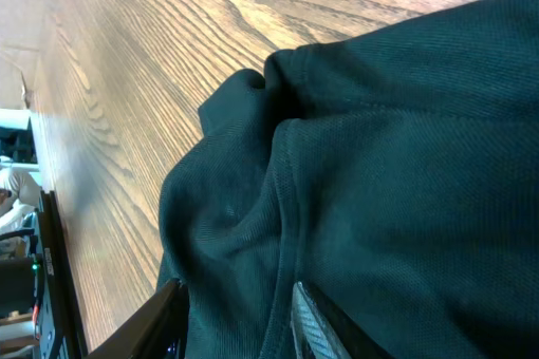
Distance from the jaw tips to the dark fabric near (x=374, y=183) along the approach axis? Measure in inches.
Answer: about 1.2 in
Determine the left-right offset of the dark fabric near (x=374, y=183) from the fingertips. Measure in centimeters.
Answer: right 4.5 cm
